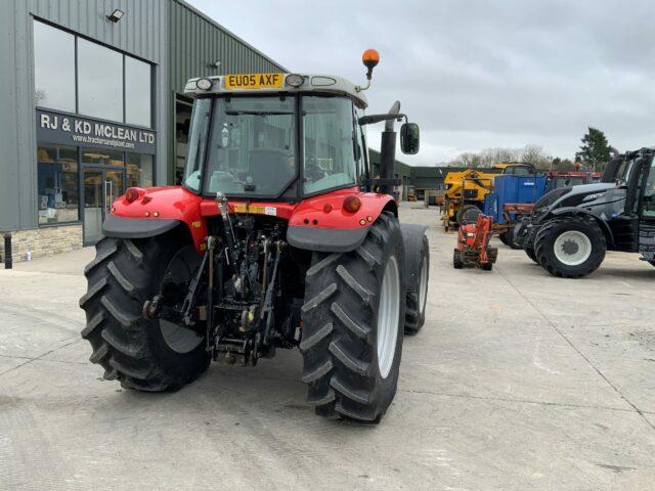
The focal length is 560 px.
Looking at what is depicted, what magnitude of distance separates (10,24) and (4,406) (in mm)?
9802

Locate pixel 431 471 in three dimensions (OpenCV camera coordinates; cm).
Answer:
(60, 131, 323)

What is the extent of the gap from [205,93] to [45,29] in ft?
32.9

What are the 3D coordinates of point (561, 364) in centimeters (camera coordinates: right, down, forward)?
(225, 115, 534)

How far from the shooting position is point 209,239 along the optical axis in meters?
3.91

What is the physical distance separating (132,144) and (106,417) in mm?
12665

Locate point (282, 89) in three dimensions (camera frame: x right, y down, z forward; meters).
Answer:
(-0.33, -1.14, 4.07)

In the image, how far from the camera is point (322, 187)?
4113mm

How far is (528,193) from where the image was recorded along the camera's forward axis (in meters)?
17.5

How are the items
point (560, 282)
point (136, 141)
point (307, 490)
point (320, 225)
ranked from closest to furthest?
1. point (307, 490)
2. point (320, 225)
3. point (560, 282)
4. point (136, 141)

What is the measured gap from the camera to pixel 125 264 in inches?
151

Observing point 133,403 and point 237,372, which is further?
point 237,372

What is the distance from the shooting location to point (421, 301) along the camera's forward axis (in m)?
6.64

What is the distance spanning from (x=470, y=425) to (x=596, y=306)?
203 inches

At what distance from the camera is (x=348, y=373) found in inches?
135

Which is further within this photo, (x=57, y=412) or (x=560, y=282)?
(x=560, y=282)

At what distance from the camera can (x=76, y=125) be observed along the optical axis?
13.0m

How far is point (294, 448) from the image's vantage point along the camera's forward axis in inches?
136

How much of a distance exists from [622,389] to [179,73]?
15936mm

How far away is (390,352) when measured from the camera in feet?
13.9

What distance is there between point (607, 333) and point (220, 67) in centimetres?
1660

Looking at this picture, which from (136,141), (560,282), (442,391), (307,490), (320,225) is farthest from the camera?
(136,141)
